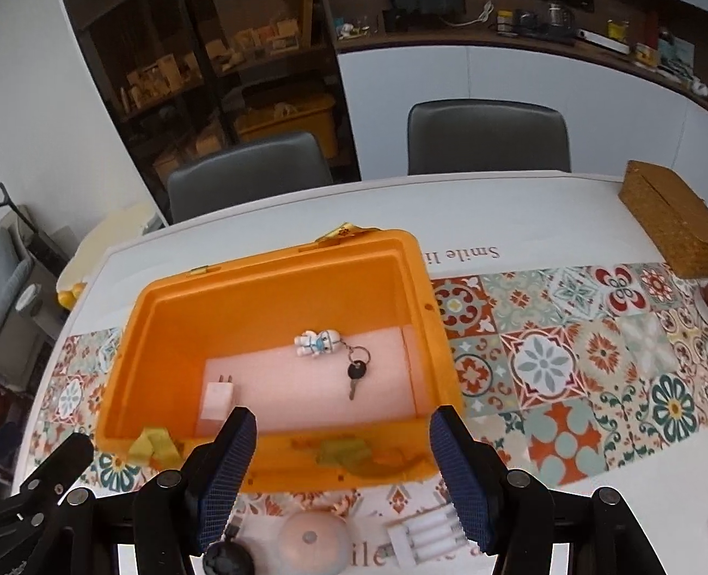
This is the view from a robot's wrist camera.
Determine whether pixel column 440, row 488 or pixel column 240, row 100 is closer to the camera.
pixel column 440, row 488
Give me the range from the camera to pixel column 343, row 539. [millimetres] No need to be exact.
232 millimetres
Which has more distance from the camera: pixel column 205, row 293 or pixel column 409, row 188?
pixel column 409, row 188
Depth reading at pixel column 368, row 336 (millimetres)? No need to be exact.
391 millimetres
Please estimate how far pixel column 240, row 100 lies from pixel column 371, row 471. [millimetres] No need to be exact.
1559 millimetres
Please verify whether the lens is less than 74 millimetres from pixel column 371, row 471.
no
